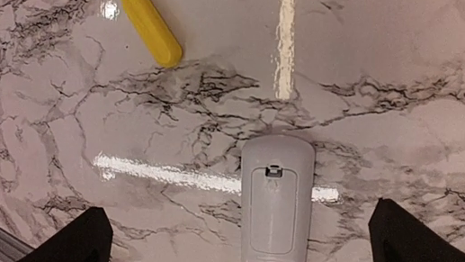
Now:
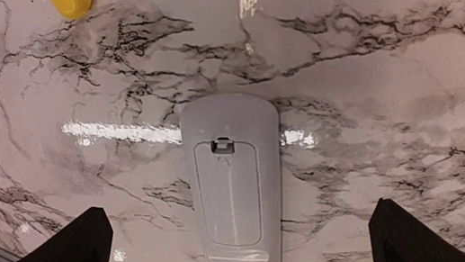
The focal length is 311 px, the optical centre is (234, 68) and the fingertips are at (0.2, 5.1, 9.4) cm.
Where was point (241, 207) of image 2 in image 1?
[280, 222]
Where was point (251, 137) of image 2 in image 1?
[295, 167]
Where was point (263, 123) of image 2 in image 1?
[304, 158]
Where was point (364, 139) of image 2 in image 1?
[377, 176]
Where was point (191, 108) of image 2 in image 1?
[251, 143]
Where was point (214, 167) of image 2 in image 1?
[265, 187]
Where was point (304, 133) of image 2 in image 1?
[332, 169]
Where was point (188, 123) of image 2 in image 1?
[247, 154]
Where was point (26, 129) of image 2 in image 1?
[101, 148]
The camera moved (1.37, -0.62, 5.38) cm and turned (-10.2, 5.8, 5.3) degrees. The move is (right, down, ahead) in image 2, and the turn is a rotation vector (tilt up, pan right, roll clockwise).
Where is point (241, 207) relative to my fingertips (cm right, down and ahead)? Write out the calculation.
Match in image 1: (280, 222)
Lens distortion: too large to triangulate
Depth by eye ≈ 13.5 cm
Right of the camera ≈ 0.3 cm
Down from the camera ≈ 6.4 cm
Offset = (right, down, depth) - fingertips = (0.3, 6.4, 13.5) - (0.2, 5.1, 9.4) = (0.1, 1.3, 4.1) cm
Between the fingers? no
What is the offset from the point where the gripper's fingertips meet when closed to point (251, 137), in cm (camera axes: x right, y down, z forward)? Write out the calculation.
Match in image 1: (295, 167)
Lens distortion: too large to triangulate
Depth by eye ≈ 12.9 cm
Right of the camera = (x - centre x) · depth / focal length = (251 - 234) · 12.9 / 311 = 0.7 cm
Down from the camera = (y - centre y) · depth / focal length = (137 - 68) · 12.9 / 311 = 2.9 cm
Offset = (right, down, depth) - fingertips = (0.7, 2.9, 12.9) - (0.2, 5.1, 9.4) = (0.5, -2.2, 3.5) cm
Between the fingers? no
